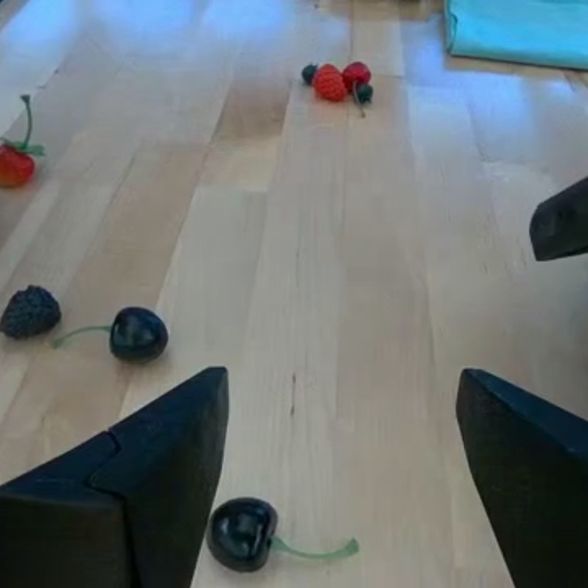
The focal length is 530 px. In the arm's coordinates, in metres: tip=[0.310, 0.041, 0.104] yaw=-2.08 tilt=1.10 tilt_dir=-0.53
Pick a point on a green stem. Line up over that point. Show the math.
Green stem: at (322, 552)
Spot straight below the gripper: (313, 564)
Offset right in the picture ~ 0.003 m
Offset up in the picture ~ 0.004 m
Picture right, in the arm's axes = (cos(yaw), sin(yaw)) = (cos(-2.08), sin(-2.08)) = (-0.487, -0.873)
Picture up, in the arm's axes = (-sin(yaw), cos(yaw)) = (0.873, -0.487)
Move = offset right * picture right + offset up * picture up = 0.003 * (-0.487, -0.873) + 0.004 * (0.873, -0.487) = (0.002, -0.005) m
Target = tip + move = (0.310, 0.041) + (0.002, -0.005) = (0.312, 0.036) m
Length of the move = sqrt(0.002**2 + (-0.005)**2) = 0.005 m
Lined up to begin with (within 0.02 m)? 0.005 < 0.02, so yes
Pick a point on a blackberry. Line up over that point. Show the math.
Blackberry: at (26, 311)
Spot straight below the gripper: (313, 564)
Offset right in the picture ~ -0.131 m
Offset up in the picture ~ 0.100 m
Picture right, in the arm's axes = (cos(yaw), sin(yaw)) = (cos(-2.08), sin(-2.08)) = (-0.487, -0.873)
Picture up, in the arm's axes = (-sin(yaw), cos(yaw)) = (0.873, -0.487)
Move = offset right * picture right + offset up * picture up = -0.131 * (-0.487, -0.873) + 0.100 * (0.873, -0.487) = (0.151, 0.066) m
Target = tip + move = (0.310, 0.041) + (0.151, 0.066) = (0.461, 0.107) m
Length of the move = sqrt(0.151**2 + 0.066**2) = 0.165 m
Lined up to begin with (within 0.02 m)? 0.165 >= 0.02, so no
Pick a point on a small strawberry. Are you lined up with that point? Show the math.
Small strawberry: at (13, 160)
Spot straight below the gripper: (313, 564)
Offset right in the picture ~ -0.177 m
Offset up in the picture ~ 0.214 m
Picture right, in the arm's axes = (cos(yaw), sin(yaw)) = (cos(-2.08), sin(-2.08)) = (-0.487, -0.873)
Picture up, in the arm's axes = (-sin(yaw), cos(yaw)) = (0.873, -0.487)
Move = offset right * picture right + offset up * picture up = -0.177 * (-0.487, -0.873) + 0.214 * (0.873, -0.487) = (0.273, 0.050) m
Target = tip + move = (0.310, 0.041) + (0.273, 0.050) = (0.583, 0.091) m
Length of the move = sqrt(0.273**2 + 0.050**2) = 0.278 m
Lined up (within 0.02 m)? 0.278 >= 0.02, so no
